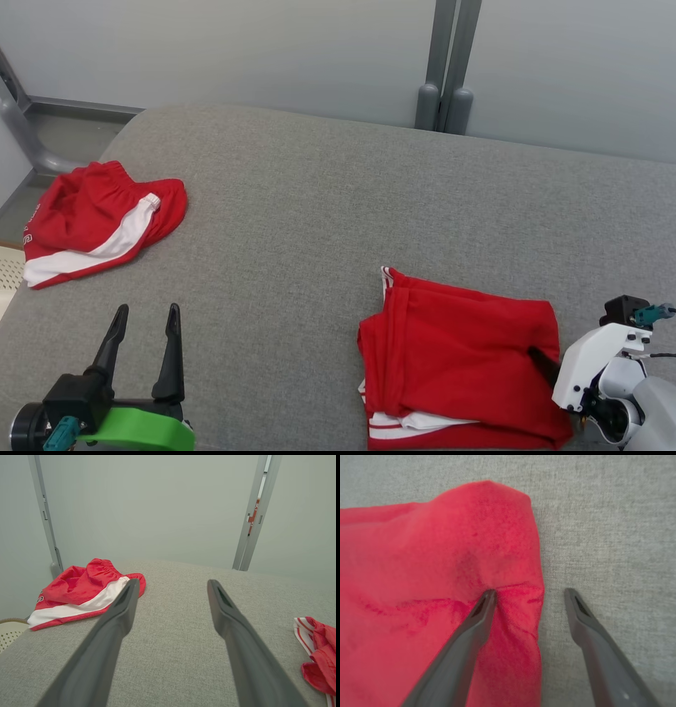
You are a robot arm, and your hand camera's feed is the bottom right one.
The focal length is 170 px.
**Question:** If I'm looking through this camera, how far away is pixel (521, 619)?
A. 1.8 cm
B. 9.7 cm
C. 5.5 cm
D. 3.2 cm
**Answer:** B

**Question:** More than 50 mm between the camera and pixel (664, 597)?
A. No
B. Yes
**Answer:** B

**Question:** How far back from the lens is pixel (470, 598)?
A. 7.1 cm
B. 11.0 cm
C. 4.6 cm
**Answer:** B

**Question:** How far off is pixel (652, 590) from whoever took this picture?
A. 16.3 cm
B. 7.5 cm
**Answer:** B

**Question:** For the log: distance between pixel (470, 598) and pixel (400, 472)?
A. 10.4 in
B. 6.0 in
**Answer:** B

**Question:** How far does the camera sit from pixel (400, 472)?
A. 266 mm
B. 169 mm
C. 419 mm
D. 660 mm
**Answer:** B

